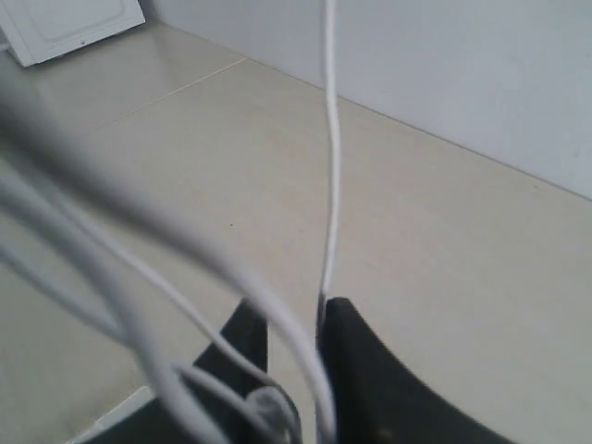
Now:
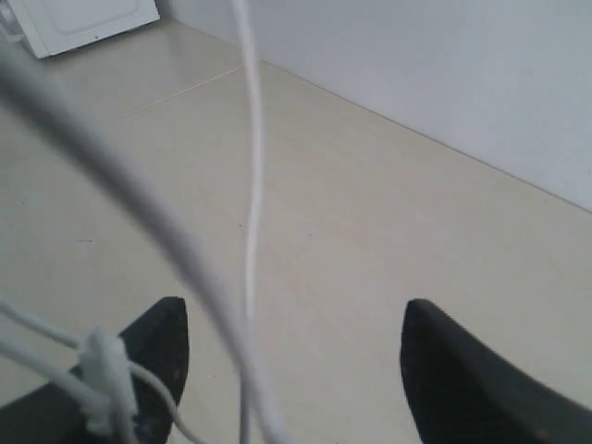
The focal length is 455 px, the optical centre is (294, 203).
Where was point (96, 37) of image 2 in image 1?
[83, 43]
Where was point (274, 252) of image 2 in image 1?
[267, 250]
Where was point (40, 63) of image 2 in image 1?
[26, 72]
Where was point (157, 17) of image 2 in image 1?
[143, 20]
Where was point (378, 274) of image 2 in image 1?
[372, 266]
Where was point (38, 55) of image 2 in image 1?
[24, 64]
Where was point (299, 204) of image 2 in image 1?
[290, 201]
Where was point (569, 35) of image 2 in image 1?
[552, 19]
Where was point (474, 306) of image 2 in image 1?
[468, 294]
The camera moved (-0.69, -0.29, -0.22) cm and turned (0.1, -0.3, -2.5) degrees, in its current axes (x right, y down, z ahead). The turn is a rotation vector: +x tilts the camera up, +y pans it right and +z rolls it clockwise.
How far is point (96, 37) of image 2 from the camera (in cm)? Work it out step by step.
Same point in image 1: (83, 43)
Lens distortion: small
With the camera's turn undone = (83, 43) rotated by (-0.1, 0.3, 2.5) degrees = (93, 35)
Disparity in x = 93 - 96 = -3 px, too small to triangulate
Estimated depth: about 104.3 cm
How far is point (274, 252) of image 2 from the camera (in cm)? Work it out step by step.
Same point in image 1: (267, 250)
Lens distortion: small
With the camera's turn undone = (267, 250) rotated by (-0.1, 0.3, 2.5) degrees = (267, 250)
Disparity in x = 267 - 274 = -7 px, too small to triangulate
Estimated depth: about 48.6 cm
